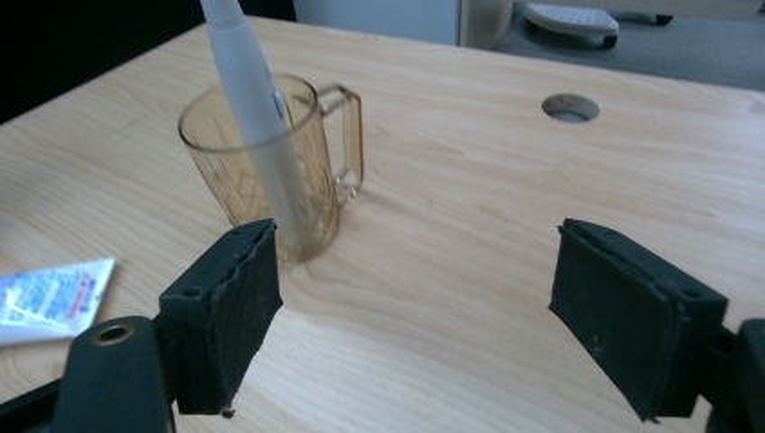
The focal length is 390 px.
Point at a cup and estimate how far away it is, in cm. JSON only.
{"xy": [231, 168], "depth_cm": 19.5}
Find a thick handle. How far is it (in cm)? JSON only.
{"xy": [349, 174], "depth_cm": 30.2}
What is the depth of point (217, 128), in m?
0.239
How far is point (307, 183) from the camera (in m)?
0.223
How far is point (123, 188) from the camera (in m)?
0.340
